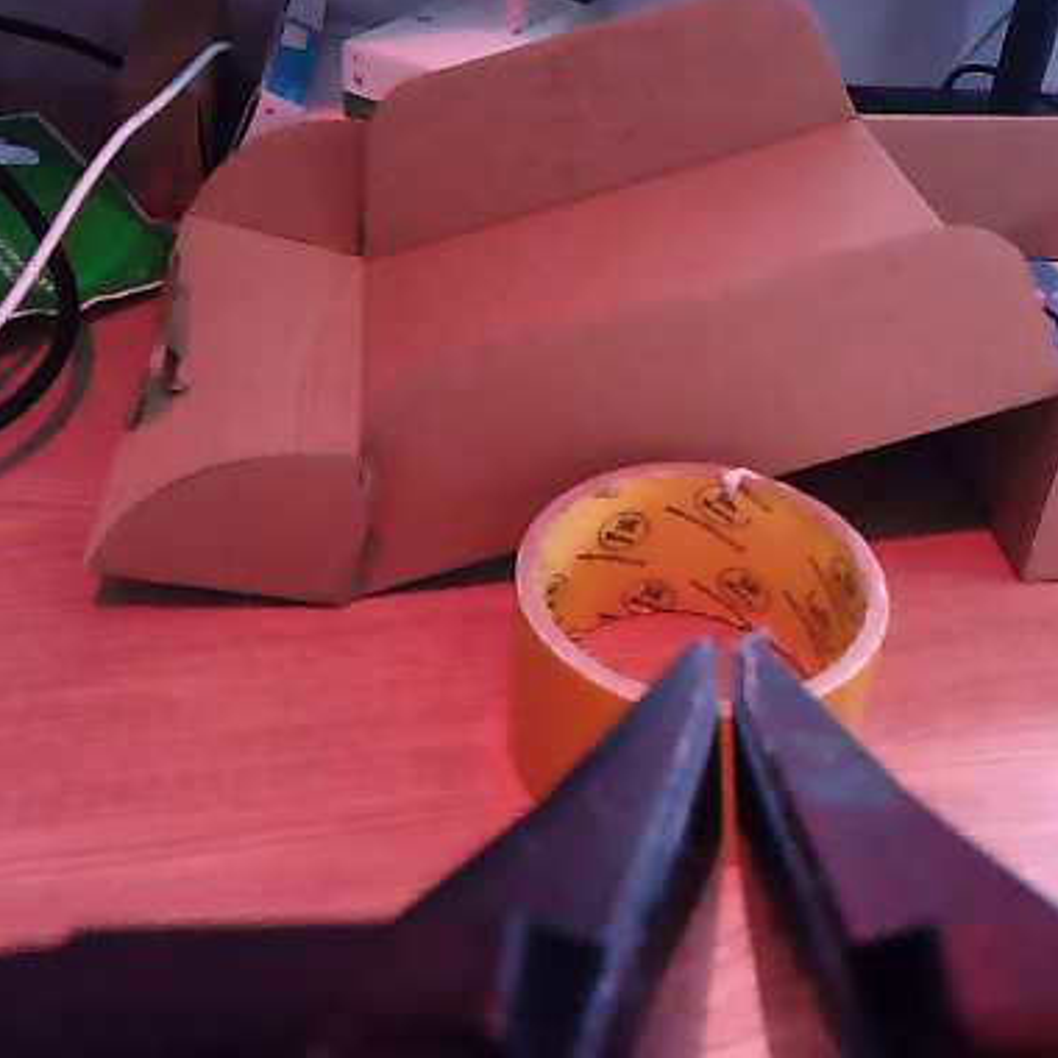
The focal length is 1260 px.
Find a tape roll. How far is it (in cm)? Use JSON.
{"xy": [722, 544], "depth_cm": 32.9}
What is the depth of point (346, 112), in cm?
51.8
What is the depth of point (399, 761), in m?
0.301
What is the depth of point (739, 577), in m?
0.334
